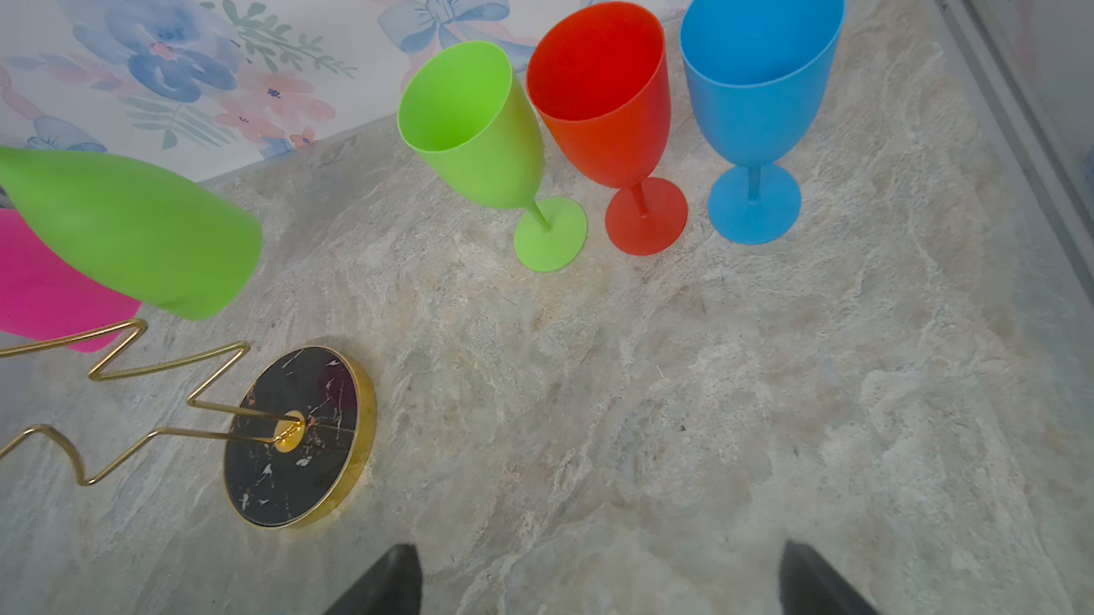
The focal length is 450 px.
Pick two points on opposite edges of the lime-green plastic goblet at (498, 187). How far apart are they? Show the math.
Actual size ≈ 18.3 cm
Edge pixels: (435, 57), (540, 271)
Size in pixels = √((540 - 435)² + (271 - 57)²) = 238 px
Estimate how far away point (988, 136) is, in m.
0.35
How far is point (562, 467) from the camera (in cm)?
35.9
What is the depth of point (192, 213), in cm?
29.0
